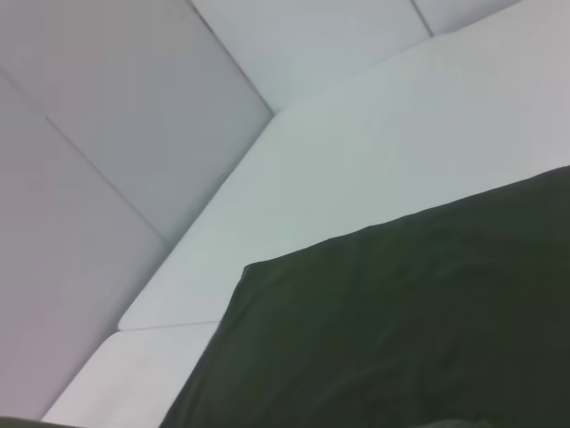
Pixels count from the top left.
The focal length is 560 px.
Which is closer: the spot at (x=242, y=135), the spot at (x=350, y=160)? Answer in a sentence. Looking at the spot at (x=242, y=135) and the spot at (x=350, y=160), what sits nearer the lens is the spot at (x=350, y=160).
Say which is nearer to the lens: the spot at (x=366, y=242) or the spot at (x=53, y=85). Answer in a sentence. When the spot at (x=366, y=242) and the spot at (x=53, y=85) are compared by distance to the camera, the closer is the spot at (x=366, y=242).
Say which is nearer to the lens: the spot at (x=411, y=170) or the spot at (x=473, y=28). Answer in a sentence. Looking at the spot at (x=411, y=170) and the spot at (x=473, y=28), what sits nearer the lens is the spot at (x=411, y=170).
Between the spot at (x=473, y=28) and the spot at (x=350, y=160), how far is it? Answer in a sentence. Going straight from the spot at (x=350, y=160) to the spot at (x=473, y=28) covers 296 mm.
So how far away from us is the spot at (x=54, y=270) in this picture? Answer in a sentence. Relative to the camera, the spot at (x=54, y=270) sits at a depth of 866 mm.
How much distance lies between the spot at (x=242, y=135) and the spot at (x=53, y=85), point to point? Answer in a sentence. The distance separating the spot at (x=242, y=135) and the spot at (x=53, y=85) is roughly 390 mm.
